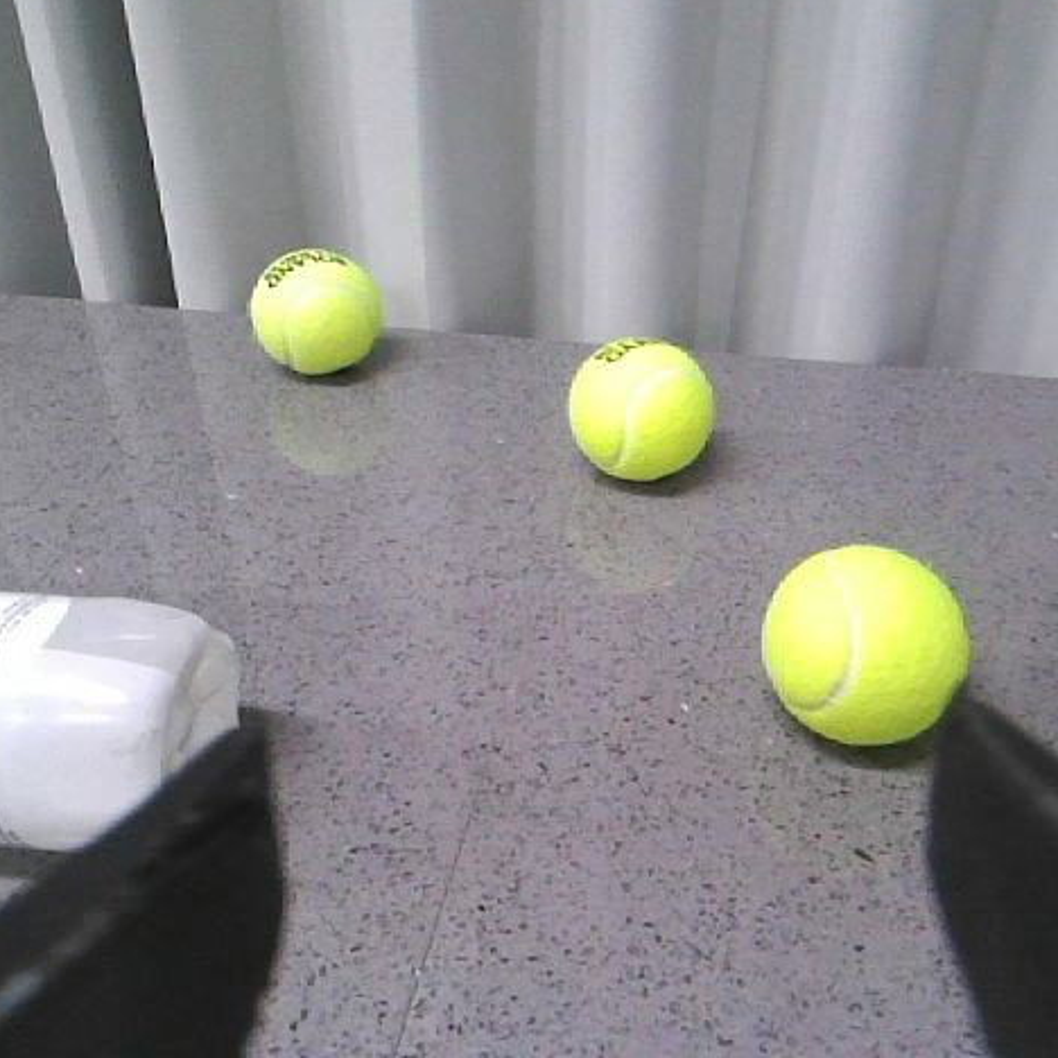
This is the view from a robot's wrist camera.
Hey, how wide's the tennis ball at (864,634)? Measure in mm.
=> I'd put it at 65 mm.
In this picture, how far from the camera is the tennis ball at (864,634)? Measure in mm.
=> About 354 mm from the camera.
